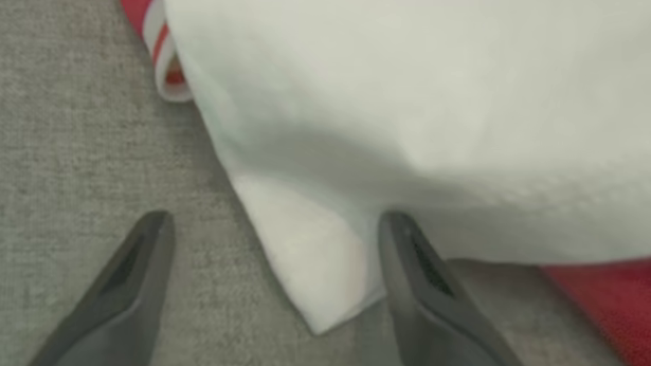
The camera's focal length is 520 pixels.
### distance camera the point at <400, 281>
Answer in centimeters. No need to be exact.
Maybe 9 centimeters.

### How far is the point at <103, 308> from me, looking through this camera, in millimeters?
74 millimeters or so.

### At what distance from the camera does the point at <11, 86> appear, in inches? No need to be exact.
It's about 4 inches away.

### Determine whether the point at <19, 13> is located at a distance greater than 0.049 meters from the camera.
yes

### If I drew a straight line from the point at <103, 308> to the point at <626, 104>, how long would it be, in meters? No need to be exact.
Estimated: 0.09 meters.

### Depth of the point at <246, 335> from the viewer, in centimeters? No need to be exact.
9 centimeters, roughly.

